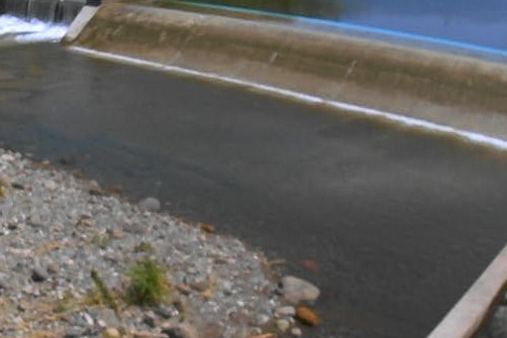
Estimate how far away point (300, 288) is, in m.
8.523
